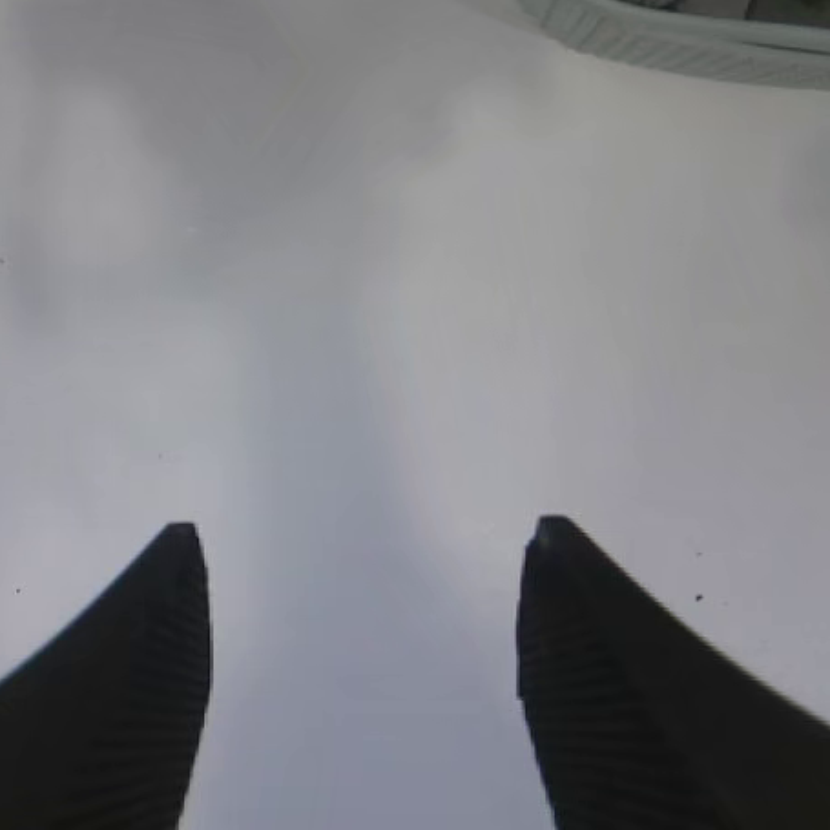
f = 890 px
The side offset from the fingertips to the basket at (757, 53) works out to 4 inches to the right.
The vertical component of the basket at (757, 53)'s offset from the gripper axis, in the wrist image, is 2 inches up.
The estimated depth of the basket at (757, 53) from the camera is 8 inches.
